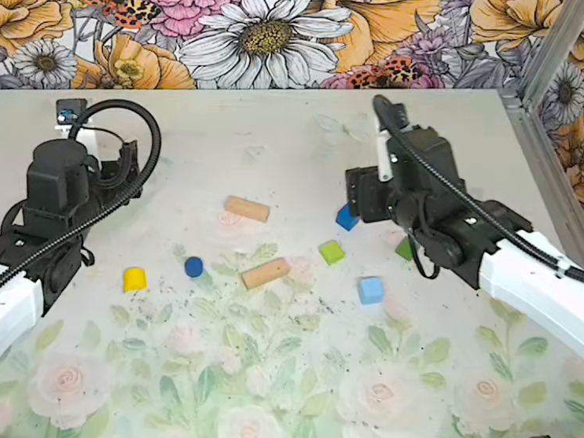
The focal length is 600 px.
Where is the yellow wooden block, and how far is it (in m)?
(134, 278), 0.960 m
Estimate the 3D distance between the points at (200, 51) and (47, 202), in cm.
63.6
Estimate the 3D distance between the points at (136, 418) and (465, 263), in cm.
50.6
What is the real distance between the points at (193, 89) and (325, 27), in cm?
29.8
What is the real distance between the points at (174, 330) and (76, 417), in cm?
18.1
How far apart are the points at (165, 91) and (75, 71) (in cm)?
18.7
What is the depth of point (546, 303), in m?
0.527
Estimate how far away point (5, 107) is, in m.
1.213
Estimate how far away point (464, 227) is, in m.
0.592
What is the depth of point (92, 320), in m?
0.918
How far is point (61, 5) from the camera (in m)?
1.097
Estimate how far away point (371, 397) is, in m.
0.854
